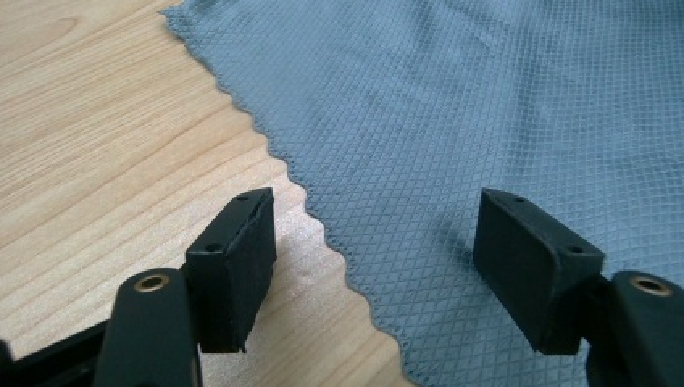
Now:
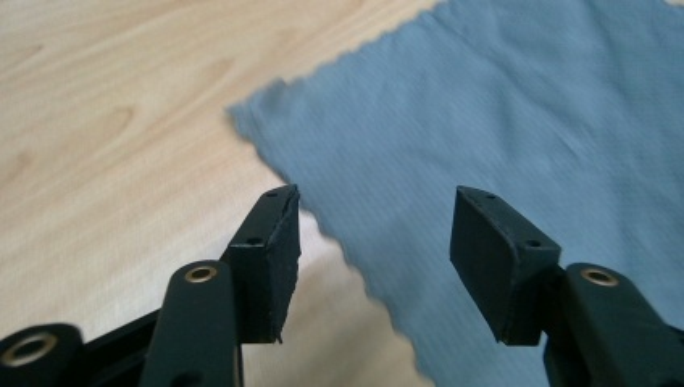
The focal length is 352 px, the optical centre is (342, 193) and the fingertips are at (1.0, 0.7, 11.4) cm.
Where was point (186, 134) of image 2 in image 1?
[123, 36]
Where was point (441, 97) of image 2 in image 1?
[365, 5]
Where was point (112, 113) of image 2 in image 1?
[58, 21]
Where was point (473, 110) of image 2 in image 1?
[394, 14]
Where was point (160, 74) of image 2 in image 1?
out of view
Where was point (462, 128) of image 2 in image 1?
[383, 30]
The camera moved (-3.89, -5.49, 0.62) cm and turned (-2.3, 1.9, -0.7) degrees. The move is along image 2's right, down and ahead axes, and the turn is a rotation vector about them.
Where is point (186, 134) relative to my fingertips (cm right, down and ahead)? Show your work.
Same point in image 1: (123, 36)
Lens distortion: small
Corrected for the turn = (123, 36) rotated by (2.3, -1.9, 0.7) degrees = (104, 12)
Shift in y = 12 − 134 = -122 px
Pixels from centre = 12 − 193 = -181 px
Depth = (focal length × move down − pixels from centre × move ahead) / shift = (352 × (-5.49) − (-181) × 0.62) / (-122) = (-1932.48 − (-112.22)) / (-122) = -1820.26 / (-122) = 14.9 cm
Right of the camera = (x − centre x) × depth / focal length = (186 − 342) × 14.9 / 352 = -6.6 cm
Down from the camera = (y − centre y) × depth / focal length = (134 − 193) × 14.9 / 352 = -2.5 cm
Offset = (right, down, depth) − fingertips = (-6.6, -2.5, 14.9) − (1.0, 0.7, 11.4) = (-7.6, -3.2, 3.5) cm
Would closing now pinch that exact spot? no
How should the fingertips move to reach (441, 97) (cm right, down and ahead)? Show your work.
Same point in image 1: (365, 5)
Lens distortion: small
Corrected for the turn = (365, 5) rotated by (2.3, -1.9, 0.7) degrees = (356, -13)
Shift in y = -13 − 97 = -110 px
Pixels from centre = -13 − 193 = -206 px
Depth = (focal length × move down − pixels from centre × move ahead) / shift = (352 × (-5.49) − (-206) × 0.62) / (-110) = (-1932.48 − (-127.72)) / (-110) = -1804.76 / (-110) = 16.4 cm
Right of the camera = (x − centre x) × depth / focal length = (441 − 342) × 16.4 / 352 = 4.6 cm
Down from the camera = (y − centre y) × depth / focal length = (97 − 193) × 16.4 / 352 = -4.5 cm
Offset = (right, down, depth) − fingertips = (4.6, -4.5, 16.4) − (1.0, 0.7, 11.4) = (3.6, -5.2, 5.0) cm
Would closing now pinch that exact spot? no
